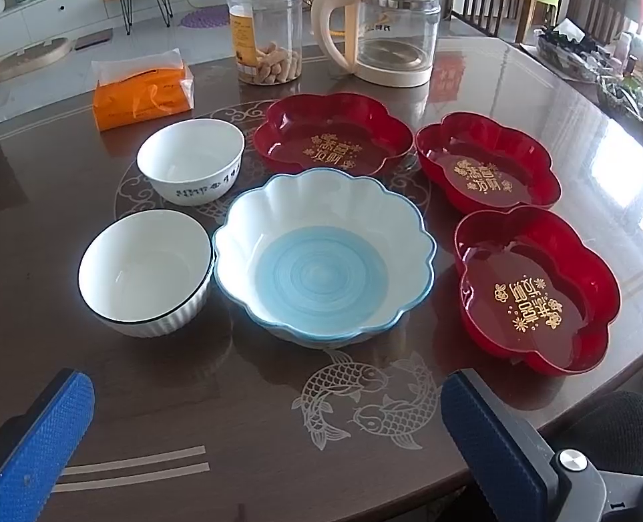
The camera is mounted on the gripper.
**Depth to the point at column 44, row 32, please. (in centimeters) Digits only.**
200.6

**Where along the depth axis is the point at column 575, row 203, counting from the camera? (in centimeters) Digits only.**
45.6

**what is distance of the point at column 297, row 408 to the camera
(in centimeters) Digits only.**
29.3

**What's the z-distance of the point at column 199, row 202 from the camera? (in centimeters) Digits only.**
40.0

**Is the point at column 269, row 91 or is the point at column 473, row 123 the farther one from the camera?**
point at column 269, row 91

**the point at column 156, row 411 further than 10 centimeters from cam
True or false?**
true

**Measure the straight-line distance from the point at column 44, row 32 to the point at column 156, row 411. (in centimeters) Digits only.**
296.3

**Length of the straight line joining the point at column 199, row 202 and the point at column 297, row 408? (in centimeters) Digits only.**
22.7

